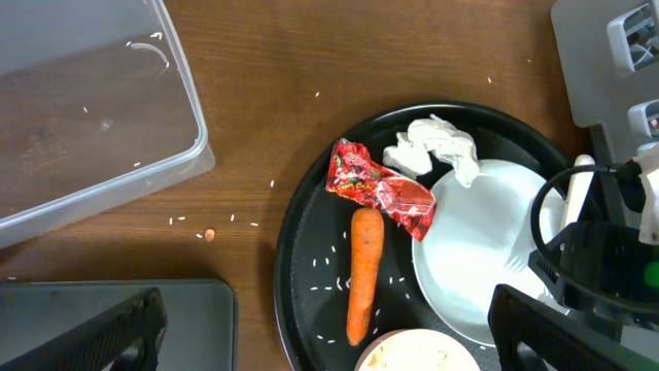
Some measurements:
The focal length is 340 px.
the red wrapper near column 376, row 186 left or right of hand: right
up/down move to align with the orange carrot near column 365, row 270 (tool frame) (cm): down 14
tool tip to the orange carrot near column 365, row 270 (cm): 23
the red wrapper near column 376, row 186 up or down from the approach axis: down
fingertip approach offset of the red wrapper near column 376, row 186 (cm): 23
